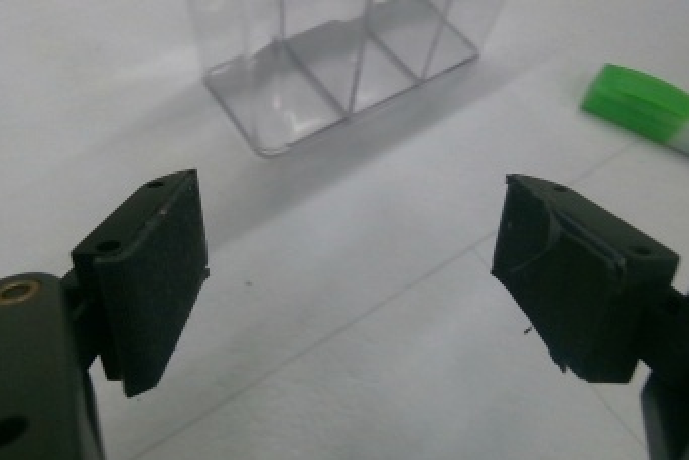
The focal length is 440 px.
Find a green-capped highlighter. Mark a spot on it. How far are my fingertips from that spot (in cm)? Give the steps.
Where the fingertips would meet: at (341, 223), depth ≈ 10.8 cm
Green-capped highlighter: at (635, 99), depth ≈ 19.2 cm
Forward = object depth - fingertip depth = 19.2 - 10.8 = 8.4 cm
Right of the fingertips ≈ 13.4 cm
Down from the fingertips ≈ -5.8 cm
Distance = sqrt(forward^2 + right^2 + down^2) = sqrt(8.4^2 + 13.4^2 + (-5.8)^2) = 16.8 cm
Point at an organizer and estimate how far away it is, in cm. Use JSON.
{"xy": [305, 59], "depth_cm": 20.7}
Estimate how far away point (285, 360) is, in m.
0.142
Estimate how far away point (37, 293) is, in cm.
7.1
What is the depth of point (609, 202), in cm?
18.1
